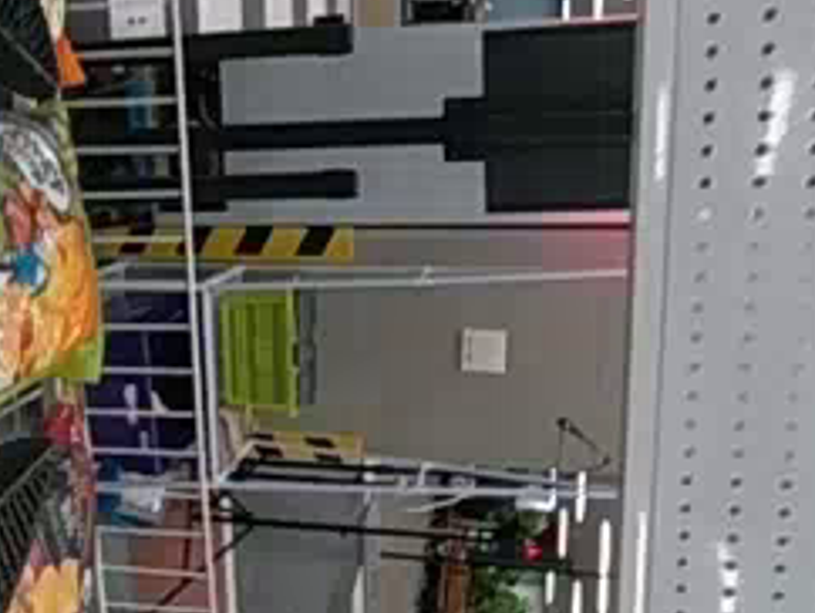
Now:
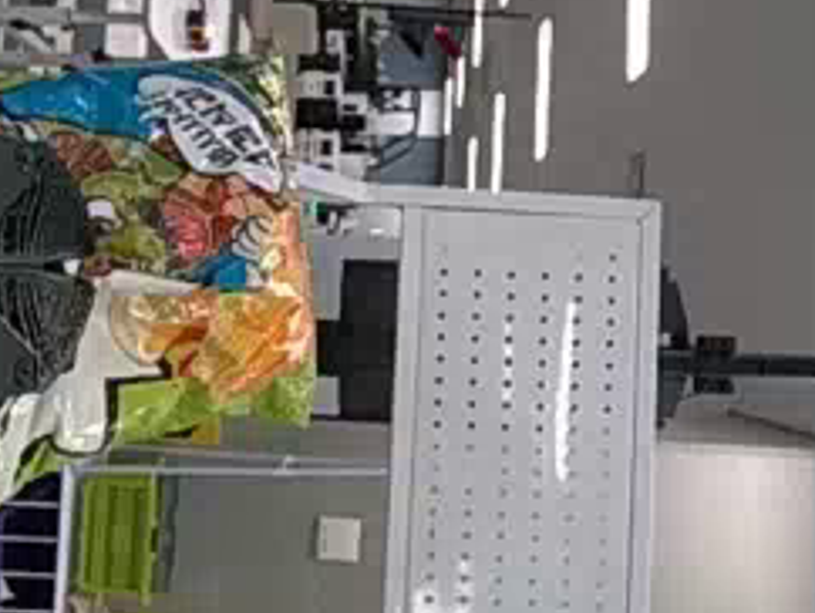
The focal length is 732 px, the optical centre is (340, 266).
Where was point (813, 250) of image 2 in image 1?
out of view
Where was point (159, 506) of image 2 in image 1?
[297, 322]
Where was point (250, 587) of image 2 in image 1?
[396, 400]
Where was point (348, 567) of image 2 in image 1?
[496, 378]
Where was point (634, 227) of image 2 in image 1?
out of view
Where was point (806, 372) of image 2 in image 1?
out of view
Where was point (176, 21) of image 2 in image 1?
out of view
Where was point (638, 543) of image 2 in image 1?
out of view
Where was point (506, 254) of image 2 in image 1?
out of view
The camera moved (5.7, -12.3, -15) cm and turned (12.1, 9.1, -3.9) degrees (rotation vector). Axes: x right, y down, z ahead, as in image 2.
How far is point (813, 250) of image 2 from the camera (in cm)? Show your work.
Same point in image 1: out of view, so can't triangulate
Estimated depth ≈ 247.9 cm
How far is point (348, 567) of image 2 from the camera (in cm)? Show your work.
Same point in image 1: (496, 378)
Lens distortion: small
Corrected for the turn = (496, 378) rotated by (-12.1, -9.1, 3.9) degrees = (369, 547)
Parallax in x = 369 − 348 = 21 px
Pixels from centre = 369 − 340 = 29 px
Depth = (focal length × move right − pixels from centre × move ahead) / parallax = (732 × 5.7 − 29 × (-15)) / 21 = (4172.4 − (-435)) / 21 = 4607.4 / 21 = 219.4 cm
